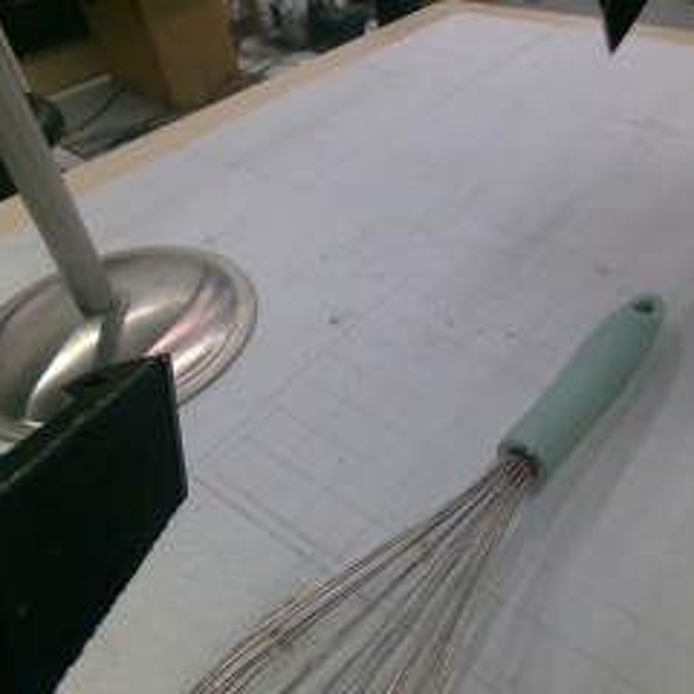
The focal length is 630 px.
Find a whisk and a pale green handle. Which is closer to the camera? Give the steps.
Whisk: at (365, 637), depth ≈ 20.3 cm
Pale green handle: at (600, 368), depth ≈ 25.8 cm
Compare the depths: 20.3 < 25.8
Closer to the camera: whisk
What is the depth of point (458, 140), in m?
0.47
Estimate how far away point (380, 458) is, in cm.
25.7
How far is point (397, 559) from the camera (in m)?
0.22
